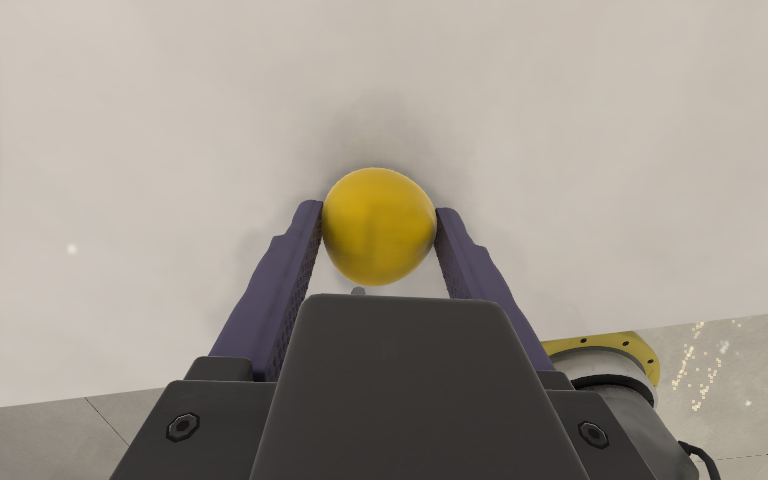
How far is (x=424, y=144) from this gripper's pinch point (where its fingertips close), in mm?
52

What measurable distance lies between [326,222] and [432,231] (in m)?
0.05

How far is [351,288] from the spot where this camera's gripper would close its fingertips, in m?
0.08

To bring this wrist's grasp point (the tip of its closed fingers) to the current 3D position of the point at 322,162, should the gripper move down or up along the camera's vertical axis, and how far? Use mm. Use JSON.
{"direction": "up", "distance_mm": 33}

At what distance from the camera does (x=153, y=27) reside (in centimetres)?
15.5

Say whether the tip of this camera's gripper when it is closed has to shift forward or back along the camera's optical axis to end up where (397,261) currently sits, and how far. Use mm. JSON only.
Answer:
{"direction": "back", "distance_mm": 29}

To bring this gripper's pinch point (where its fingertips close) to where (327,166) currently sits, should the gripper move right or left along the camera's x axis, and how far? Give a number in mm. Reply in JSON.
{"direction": "left", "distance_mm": 29}

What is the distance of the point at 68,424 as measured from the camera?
1.74m

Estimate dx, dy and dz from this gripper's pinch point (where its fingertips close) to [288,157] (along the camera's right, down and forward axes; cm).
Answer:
(-5.1, -3.5, 1.8)

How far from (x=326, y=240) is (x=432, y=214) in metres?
0.05

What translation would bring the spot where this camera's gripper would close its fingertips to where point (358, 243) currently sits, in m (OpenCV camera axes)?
(-0.008, 0.012, -0.032)

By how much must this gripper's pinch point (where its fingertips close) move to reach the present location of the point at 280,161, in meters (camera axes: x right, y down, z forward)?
(-0.055, -0.033, 0.019)

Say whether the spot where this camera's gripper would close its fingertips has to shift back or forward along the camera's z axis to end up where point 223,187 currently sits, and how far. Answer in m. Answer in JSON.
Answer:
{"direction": "forward", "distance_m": 0.025}

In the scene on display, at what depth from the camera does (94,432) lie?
1782mm

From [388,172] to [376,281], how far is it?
0.05 metres

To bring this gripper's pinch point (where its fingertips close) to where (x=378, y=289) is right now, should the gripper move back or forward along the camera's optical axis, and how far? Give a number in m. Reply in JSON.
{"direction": "forward", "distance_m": 0.064}

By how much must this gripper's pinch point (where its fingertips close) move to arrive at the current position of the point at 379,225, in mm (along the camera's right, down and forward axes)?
(1, 5, -35)

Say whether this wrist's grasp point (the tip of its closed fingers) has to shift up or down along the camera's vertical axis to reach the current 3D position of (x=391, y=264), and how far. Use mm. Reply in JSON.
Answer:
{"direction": "down", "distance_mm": 21}

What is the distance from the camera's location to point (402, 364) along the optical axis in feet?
0.13

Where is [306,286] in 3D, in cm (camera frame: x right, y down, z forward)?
(-2.9, 1.7, 12.3)
